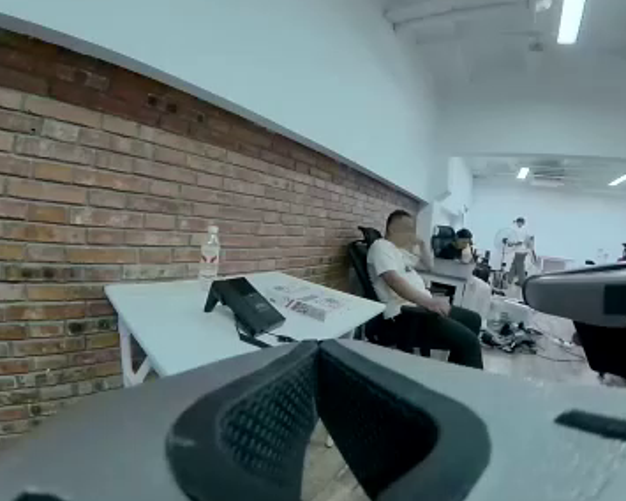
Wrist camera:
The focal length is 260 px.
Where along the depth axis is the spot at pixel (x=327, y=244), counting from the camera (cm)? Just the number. 173.9
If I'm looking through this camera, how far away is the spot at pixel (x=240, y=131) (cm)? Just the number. 106.0
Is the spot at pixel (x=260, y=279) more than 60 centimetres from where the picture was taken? Yes
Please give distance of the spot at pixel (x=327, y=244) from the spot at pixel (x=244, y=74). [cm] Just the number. 113.5
